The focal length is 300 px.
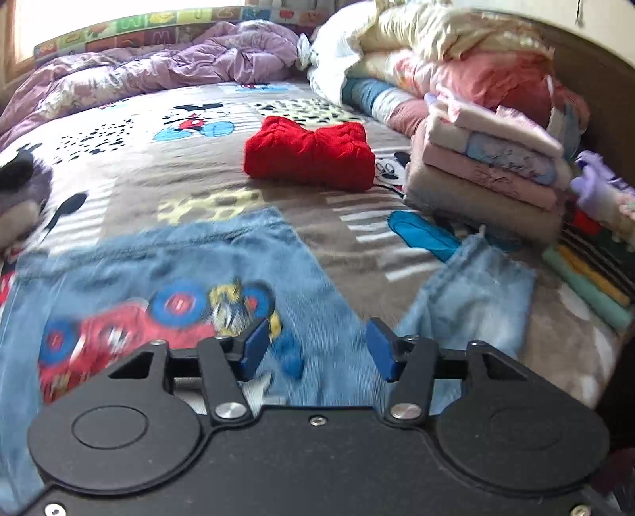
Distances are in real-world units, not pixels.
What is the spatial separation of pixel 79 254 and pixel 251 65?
3.893 feet

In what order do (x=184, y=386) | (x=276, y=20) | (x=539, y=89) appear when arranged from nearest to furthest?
(x=184, y=386) → (x=539, y=89) → (x=276, y=20)

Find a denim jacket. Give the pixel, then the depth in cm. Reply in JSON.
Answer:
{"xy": [222, 278], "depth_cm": 27.0}

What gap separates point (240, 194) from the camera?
395 mm

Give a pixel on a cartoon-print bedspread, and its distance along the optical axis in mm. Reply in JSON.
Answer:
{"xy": [131, 166], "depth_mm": 436}

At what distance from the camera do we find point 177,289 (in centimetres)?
25.0

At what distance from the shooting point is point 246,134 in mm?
575

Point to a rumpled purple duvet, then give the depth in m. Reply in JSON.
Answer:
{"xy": [159, 75], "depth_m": 0.971}

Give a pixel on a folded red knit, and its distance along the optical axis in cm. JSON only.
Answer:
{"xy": [309, 157], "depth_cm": 40.5}

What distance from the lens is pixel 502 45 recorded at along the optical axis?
0.485 metres

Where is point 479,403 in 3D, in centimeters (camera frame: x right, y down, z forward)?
(4.1, 3.8, 6.1)

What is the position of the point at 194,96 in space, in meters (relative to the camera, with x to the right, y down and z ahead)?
(-0.448, -0.569, 0.880)

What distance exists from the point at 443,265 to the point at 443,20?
61.6cm

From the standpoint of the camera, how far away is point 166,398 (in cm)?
6.2

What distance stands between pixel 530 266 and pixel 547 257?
5.0cm

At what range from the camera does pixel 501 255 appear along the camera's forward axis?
13.32 inches

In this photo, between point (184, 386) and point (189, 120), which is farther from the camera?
point (189, 120)

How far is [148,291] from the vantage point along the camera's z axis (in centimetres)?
24.1

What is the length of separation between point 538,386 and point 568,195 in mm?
407

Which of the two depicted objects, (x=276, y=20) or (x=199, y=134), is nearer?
(x=199, y=134)

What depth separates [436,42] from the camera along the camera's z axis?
510 millimetres
